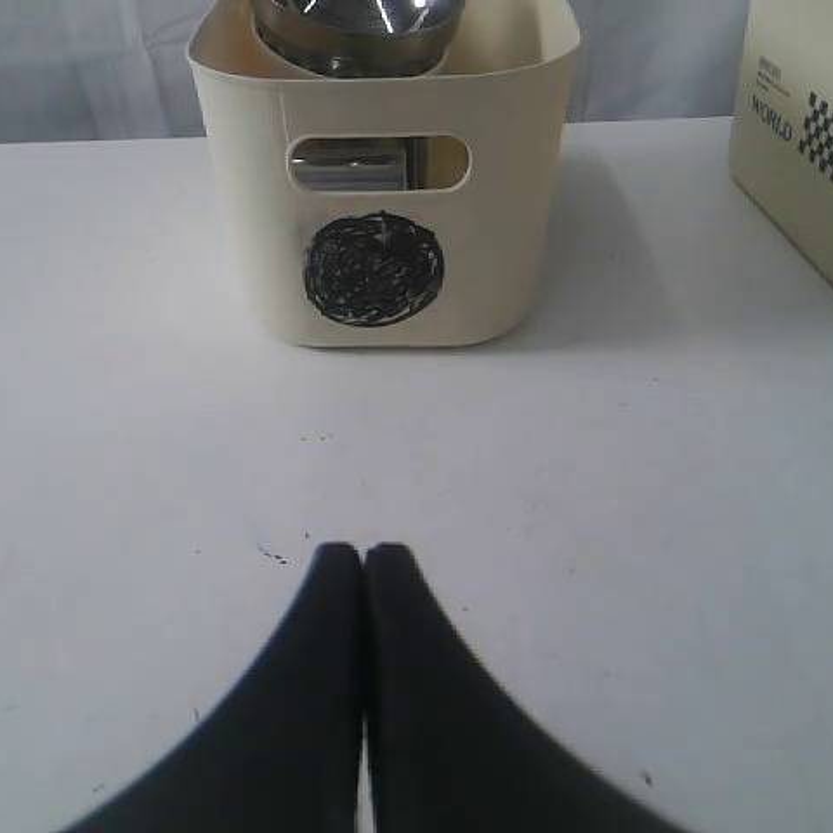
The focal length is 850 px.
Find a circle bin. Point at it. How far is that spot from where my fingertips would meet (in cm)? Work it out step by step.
Where the fingertips would meet: at (363, 606), depth: about 12.0 cm
Circle bin: at (398, 259), depth: about 40.3 cm
Ahead = object depth - fingertip depth = 40.3 - 12.0 = 28.3 cm
Right of the fingertips: about 2.0 cm
Down from the fingertips: about -8.8 cm
Distance = sqrt(ahead^2 + right^2 + down^2) = sqrt(28.3^2 + 2.0^2 + (-8.8)^2) = 29.7 cm
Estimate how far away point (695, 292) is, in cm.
47.7
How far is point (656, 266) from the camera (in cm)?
50.2
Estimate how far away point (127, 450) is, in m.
0.385
